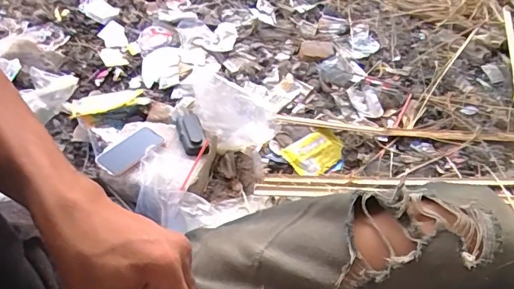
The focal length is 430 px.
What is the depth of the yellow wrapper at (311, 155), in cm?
104.9
